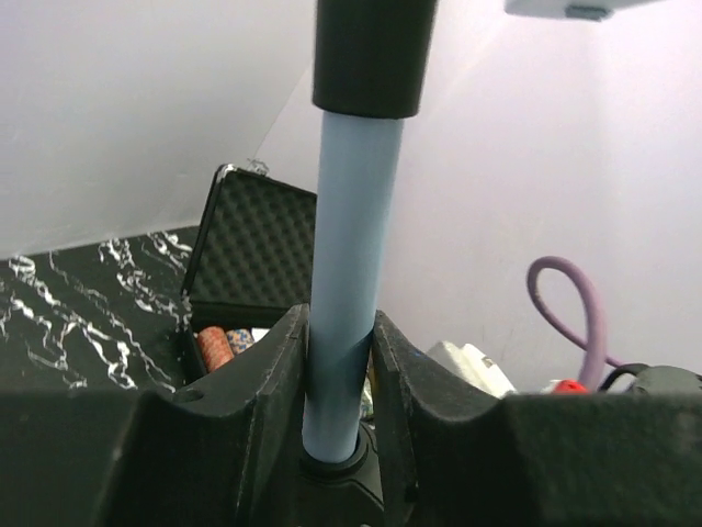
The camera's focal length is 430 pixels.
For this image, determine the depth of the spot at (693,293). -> 583 mm
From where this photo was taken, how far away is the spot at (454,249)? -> 719 mm
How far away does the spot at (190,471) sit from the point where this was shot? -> 44 mm
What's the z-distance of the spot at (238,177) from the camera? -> 582 mm
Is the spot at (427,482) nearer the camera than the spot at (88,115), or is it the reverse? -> the spot at (427,482)
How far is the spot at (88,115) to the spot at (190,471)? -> 583 mm
